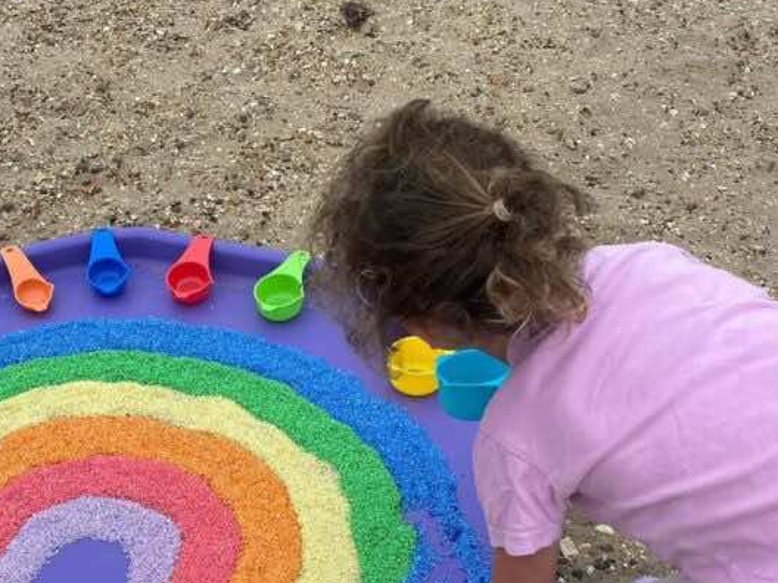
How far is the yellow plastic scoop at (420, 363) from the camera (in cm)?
230.9
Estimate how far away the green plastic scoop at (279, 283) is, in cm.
251.8
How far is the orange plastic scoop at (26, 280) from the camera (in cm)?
259.8
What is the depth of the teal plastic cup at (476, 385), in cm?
201.6
